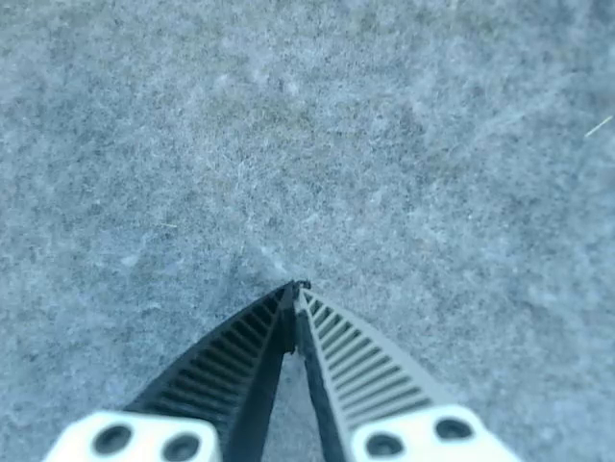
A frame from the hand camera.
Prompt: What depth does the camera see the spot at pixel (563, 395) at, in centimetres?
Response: 12.0

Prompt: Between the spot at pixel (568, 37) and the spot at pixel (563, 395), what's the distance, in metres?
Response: 0.102

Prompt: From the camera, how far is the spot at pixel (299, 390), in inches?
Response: 5.2

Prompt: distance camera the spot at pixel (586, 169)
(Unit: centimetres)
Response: 12.4

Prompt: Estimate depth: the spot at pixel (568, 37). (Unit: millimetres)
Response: 127

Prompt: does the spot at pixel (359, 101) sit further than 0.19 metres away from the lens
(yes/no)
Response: No

